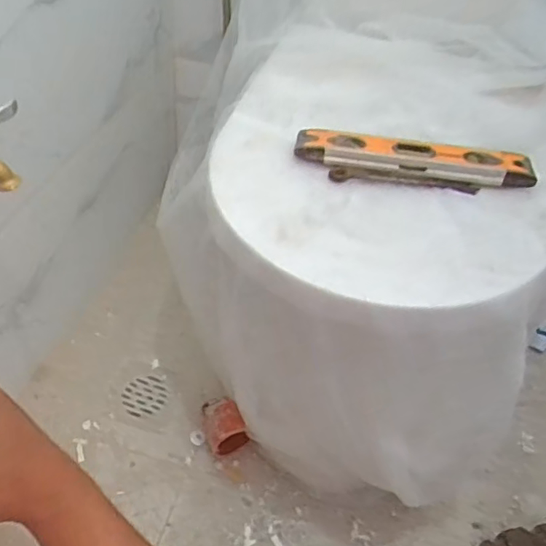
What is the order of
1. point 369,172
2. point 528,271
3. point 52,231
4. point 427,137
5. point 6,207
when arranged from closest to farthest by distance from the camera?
point 528,271, point 369,172, point 427,137, point 6,207, point 52,231

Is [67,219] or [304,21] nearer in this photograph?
[304,21]

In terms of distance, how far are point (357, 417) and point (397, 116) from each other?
1.039 ft

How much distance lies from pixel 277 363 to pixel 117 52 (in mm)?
550

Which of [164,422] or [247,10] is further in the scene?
[164,422]

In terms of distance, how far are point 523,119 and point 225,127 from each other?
1.014ft

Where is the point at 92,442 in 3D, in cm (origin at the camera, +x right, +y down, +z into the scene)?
(-24.9, 23.4, 77.4)

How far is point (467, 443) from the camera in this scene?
24.62 inches

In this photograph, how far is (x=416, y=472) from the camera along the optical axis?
62.2 centimetres

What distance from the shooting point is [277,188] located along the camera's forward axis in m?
0.52

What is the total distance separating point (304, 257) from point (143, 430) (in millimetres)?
455

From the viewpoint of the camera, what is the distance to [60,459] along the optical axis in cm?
37.5

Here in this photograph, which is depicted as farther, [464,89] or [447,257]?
[464,89]

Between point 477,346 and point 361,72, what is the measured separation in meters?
0.34

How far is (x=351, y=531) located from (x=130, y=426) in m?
0.33

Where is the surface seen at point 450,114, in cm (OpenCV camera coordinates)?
(18.9, -16.9, 60.9)

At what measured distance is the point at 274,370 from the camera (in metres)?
0.55

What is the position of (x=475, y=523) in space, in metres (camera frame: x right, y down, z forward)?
(0.265, 0.329, 0.741)

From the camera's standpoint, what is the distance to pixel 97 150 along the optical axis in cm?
85.6

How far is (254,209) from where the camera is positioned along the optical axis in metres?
0.49

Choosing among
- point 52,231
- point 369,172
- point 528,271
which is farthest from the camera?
point 52,231

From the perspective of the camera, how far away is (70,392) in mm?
813

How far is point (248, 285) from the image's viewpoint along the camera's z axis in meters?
0.49
